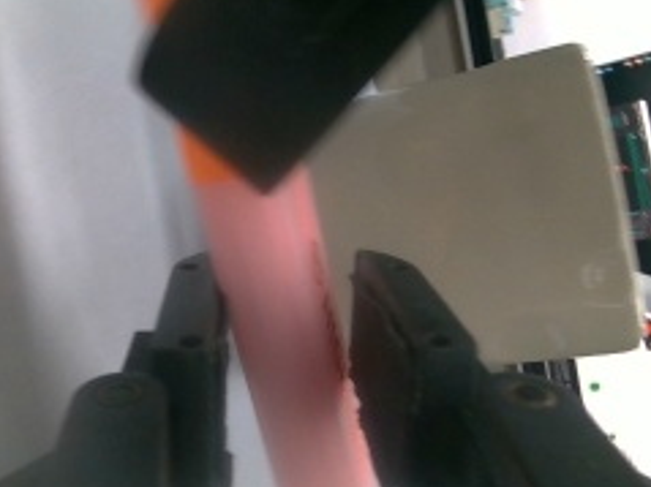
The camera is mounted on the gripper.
<question>Is point (371, 55) less than 40 millimeters out from the lens? (yes/no)</question>
<answer>No.</answer>
<question>What's the 3D distance point (638, 134) to point (548, 96) in mm? Number only.</question>
<answer>1750</answer>
<question>Along the camera's viewing axis, how much farther is point (265, 371) than point (221, 104) in mm? Number only.</question>
<answer>28</answer>
